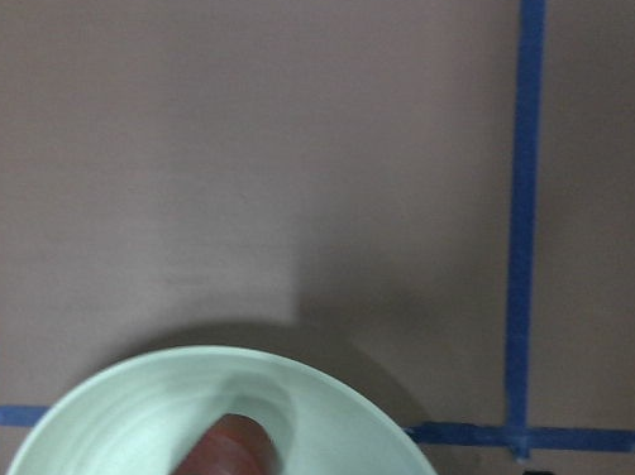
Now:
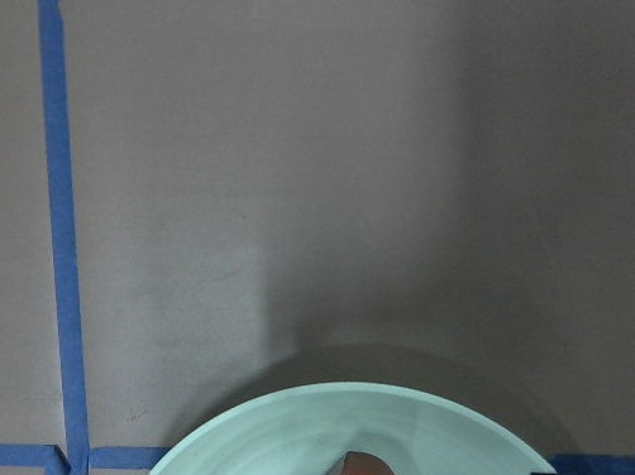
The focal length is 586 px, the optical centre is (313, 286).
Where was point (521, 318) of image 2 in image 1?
[391, 293]
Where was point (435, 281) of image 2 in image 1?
[311, 255]
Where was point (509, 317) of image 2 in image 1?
[379, 292]
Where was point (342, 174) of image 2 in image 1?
[223, 152]
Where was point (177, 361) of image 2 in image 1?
[71, 326]
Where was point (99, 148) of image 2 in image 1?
out of view
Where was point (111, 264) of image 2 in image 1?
[9, 232]
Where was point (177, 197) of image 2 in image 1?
[69, 170]
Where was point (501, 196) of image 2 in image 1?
[373, 176]
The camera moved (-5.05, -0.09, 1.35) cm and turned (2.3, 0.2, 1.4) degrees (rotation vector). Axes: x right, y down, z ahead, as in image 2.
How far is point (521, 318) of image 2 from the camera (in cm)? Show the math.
Same point in image 1: (391, 293)
Lens distortion: small
With the camera's turn undone = (391, 293) rotated by (-2.3, -0.2, -1.4) degrees = (389, 315)
Parallax in x = 389 - 521 = -132 px
Pixels from centre = 389 - 313 = 76 px
Depth = (focal length * move right - pixels from centre * move ahead) / parallax = (586 * (-5.05) - 76 * 1.35) / (-132) = (-2959.3 - 102.6) / (-132) = -3061.9 / (-132) = 23.2 cm
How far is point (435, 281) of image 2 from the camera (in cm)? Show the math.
Same point in image 1: (311, 255)
Lens distortion: small
With the camera's turn undone = (311, 255) rotated by (-2.3, -0.2, -1.4) degrees = (308, 279)
Parallax in x = 308 - 435 = -127 px
Pixels from centre = 308 - 313 = -5 px
Depth = (focal length * move right - pixels from centre * move ahead) / parallax = (586 * (-5.05) - (-5) * 1.35) / (-127) = (-2959.3 - (-6.75)) / (-127) = -2952.55 / (-127) = 23.2 cm
